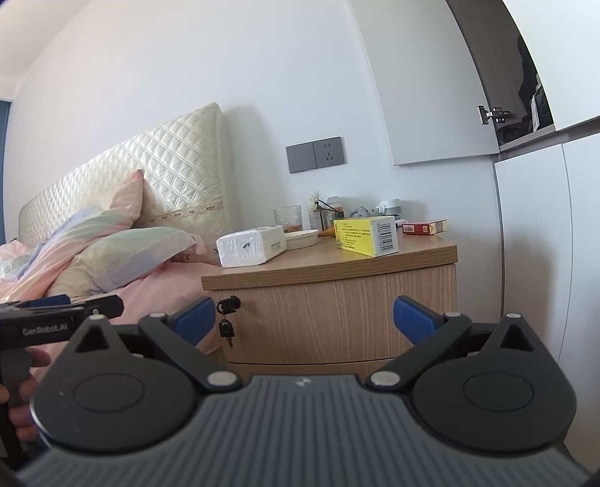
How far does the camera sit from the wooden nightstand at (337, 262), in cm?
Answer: ~38.8 cm
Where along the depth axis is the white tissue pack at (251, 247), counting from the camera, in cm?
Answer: ~46.4 cm
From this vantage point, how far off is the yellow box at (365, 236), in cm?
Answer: ~38.8 cm
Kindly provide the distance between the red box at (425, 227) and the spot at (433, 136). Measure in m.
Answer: ~0.390 m
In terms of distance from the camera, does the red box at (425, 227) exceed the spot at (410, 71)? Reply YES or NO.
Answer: NO
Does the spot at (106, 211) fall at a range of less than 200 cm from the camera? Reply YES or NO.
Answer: YES
